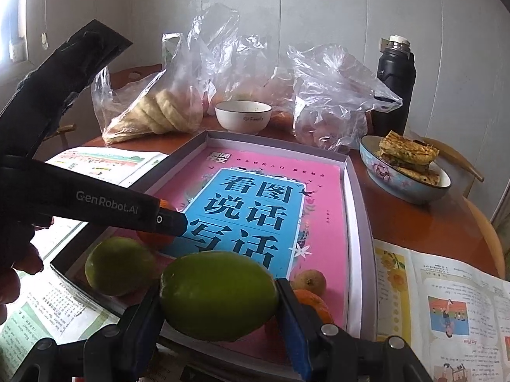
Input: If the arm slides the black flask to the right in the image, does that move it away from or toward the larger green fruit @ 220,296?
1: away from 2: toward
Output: 1
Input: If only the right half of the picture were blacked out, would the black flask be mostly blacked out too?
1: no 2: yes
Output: 2
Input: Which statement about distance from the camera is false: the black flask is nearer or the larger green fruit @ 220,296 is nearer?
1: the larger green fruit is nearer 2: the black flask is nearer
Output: 2
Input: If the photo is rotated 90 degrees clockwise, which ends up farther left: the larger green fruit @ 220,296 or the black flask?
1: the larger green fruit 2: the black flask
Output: 1
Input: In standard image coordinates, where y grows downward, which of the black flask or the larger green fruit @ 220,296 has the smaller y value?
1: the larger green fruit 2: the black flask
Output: 2
